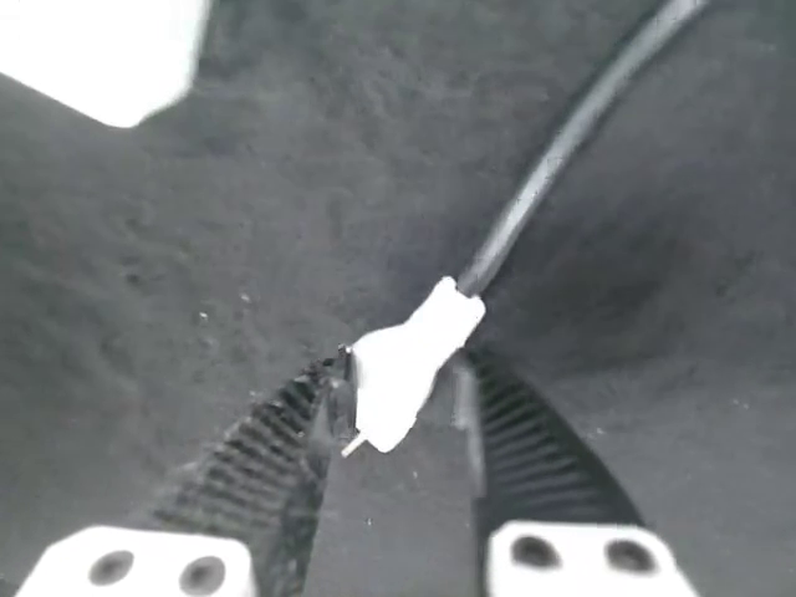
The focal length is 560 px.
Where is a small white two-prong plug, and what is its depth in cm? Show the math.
Position in the image: (411, 347)
Opposite edges: (355, 425), (450, 277)
Apparent span = sqrt((450 - 355)^2 + (425 - 277)^2) = 176 px
Real span ≈ 3.9 cm
Distance from the camera = focal length * real span / apparent span = 560 * 3.9 / 176 = 12.4 cm
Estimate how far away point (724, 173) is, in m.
0.097
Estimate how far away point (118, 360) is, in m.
0.132
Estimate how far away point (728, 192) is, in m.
0.099
